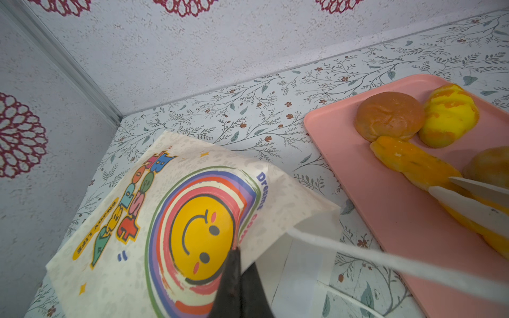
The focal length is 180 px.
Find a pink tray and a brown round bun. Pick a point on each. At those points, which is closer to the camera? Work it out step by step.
Pink tray: at (414, 229), depth ≈ 22.5 cm
Brown round bun: at (389, 115), depth ≈ 27.7 cm
Comparison: 22.5 < 27.7
Closer to the camera: pink tray
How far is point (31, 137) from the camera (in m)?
0.395
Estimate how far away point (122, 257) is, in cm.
14.1
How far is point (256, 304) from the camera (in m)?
0.061
